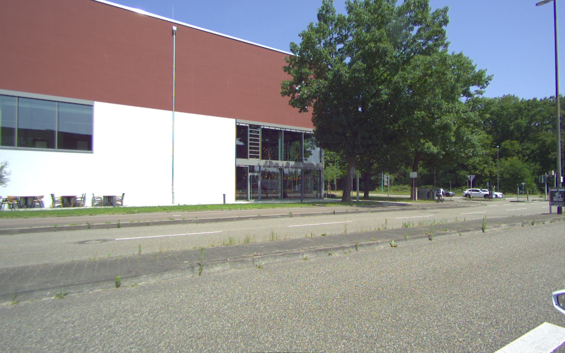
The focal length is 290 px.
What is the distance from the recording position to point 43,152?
19212 mm

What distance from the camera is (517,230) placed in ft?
28.8

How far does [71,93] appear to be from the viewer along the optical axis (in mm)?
19993

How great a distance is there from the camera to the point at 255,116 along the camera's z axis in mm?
27343

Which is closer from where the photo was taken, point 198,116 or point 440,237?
point 440,237

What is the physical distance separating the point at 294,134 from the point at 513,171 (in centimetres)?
5672

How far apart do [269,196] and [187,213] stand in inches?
582

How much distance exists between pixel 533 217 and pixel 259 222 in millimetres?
10365

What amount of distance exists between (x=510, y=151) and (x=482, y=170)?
12.2 metres

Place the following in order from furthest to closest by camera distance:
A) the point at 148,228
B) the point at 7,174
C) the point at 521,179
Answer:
the point at 521,179 > the point at 7,174 > the point at 148,228

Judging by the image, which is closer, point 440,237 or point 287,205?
point 440,237

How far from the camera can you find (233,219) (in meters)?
13.5

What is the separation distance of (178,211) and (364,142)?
16.2 metres

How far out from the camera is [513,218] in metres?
10.7

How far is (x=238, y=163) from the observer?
86.5ft

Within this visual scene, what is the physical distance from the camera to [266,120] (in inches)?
1097

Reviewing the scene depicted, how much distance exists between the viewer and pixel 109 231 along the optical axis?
31.8 feet

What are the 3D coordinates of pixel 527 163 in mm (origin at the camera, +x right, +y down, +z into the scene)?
(53845, -3146, 64321)

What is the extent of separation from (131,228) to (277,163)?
18877 mm

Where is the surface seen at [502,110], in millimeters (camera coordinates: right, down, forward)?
(57358, -17404, 76449)

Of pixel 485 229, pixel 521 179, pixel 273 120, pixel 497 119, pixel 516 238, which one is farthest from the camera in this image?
pixel 497 119

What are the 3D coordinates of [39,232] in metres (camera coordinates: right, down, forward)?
(-8.20, 1.72, 9.70)

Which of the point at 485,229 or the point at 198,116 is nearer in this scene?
the point at 485,229
